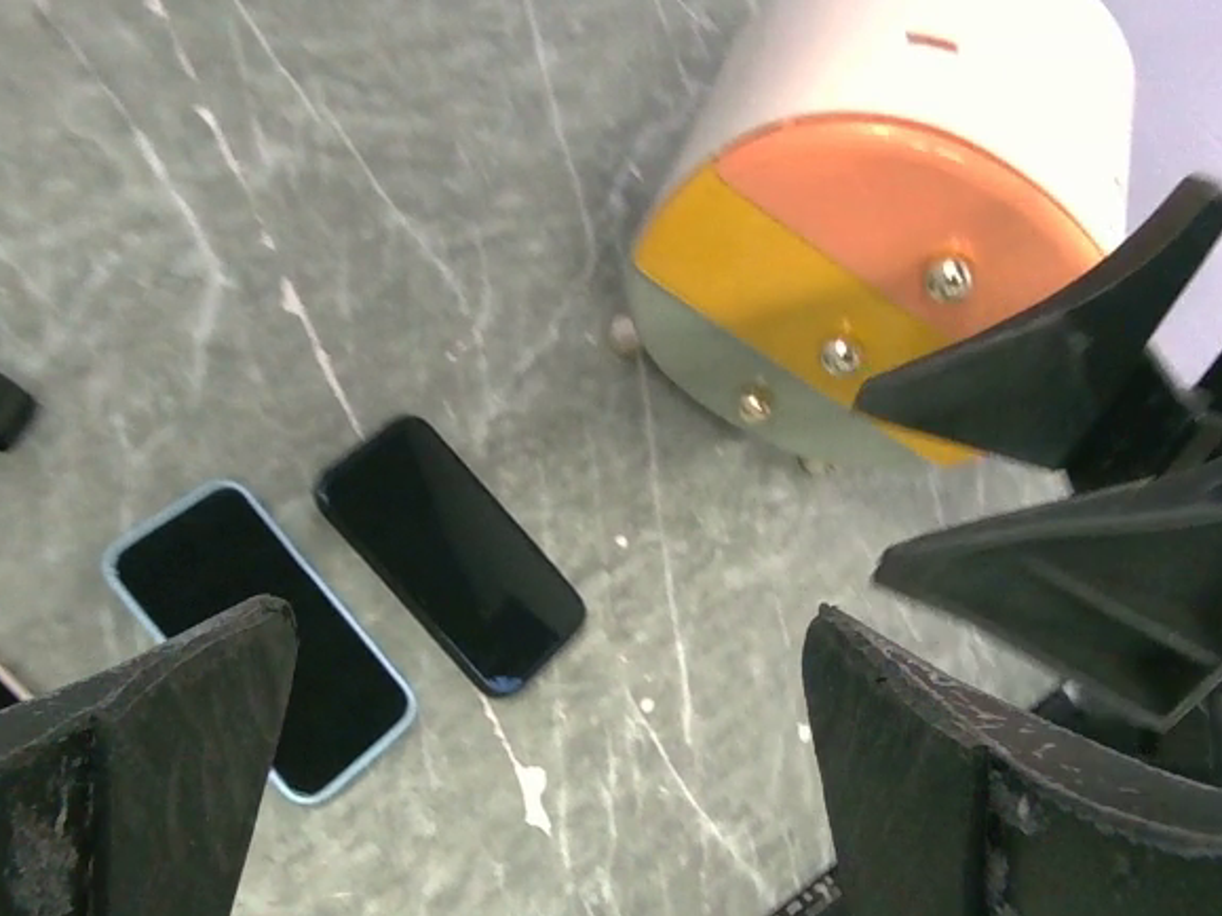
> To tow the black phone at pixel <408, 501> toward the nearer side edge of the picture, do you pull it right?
no
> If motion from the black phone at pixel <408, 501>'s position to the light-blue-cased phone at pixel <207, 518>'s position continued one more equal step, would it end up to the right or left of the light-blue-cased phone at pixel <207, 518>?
left
